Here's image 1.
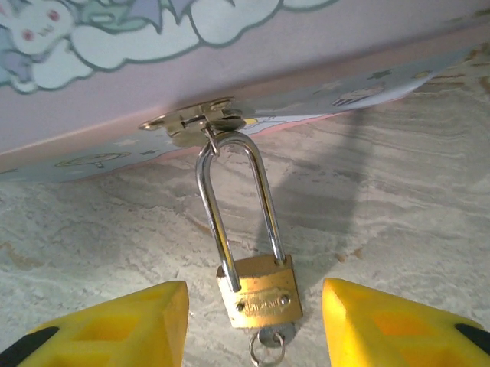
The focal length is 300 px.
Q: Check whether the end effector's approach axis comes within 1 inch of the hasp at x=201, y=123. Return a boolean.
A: false
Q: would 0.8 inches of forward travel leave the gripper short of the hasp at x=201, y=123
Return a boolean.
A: false
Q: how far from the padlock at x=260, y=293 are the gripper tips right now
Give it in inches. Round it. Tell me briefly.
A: I'd put it at 1 inch.
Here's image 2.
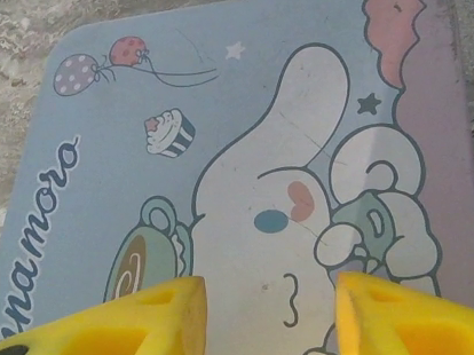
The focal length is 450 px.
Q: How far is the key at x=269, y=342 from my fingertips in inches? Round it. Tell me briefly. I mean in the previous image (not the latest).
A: Roughly 2 inches.
